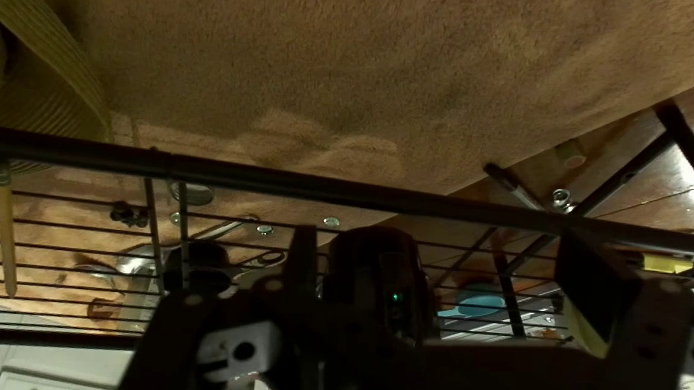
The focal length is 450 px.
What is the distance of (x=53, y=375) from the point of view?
5.188 feet

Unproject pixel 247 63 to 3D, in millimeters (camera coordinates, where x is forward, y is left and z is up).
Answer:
(338, 75, 100)

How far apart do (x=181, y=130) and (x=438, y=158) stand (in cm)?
23.8

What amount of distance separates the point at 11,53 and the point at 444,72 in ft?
1.046

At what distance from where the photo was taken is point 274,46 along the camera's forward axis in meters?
0.327

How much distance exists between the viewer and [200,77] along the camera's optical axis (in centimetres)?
34.8

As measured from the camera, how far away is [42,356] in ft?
5.170

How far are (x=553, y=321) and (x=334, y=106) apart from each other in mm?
512

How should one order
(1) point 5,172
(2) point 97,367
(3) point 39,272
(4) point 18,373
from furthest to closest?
(2) point 97,367 > (4) point 18,373 > (3) point 39,272 > (1) point 5,172

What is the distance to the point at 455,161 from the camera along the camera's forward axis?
17.27 inches

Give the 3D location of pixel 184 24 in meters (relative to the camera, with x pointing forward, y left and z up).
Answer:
(0.311, 0.113, 0.119)

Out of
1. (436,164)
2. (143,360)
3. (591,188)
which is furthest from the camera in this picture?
(591,188)

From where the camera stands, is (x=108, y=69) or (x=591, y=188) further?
(x=591, y=188)

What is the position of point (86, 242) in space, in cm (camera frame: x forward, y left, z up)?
(55.0, 31.8, -5.8)

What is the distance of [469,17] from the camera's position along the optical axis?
309 mm

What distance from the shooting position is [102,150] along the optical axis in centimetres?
21.2

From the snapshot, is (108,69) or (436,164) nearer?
(108,69)

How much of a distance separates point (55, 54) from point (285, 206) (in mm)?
268

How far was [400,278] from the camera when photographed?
23.7 cm

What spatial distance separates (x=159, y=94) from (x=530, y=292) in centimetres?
57.3

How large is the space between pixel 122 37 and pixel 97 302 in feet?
1.535

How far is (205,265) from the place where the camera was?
55.8 centimetres

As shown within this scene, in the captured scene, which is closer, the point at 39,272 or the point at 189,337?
the point at 189,337
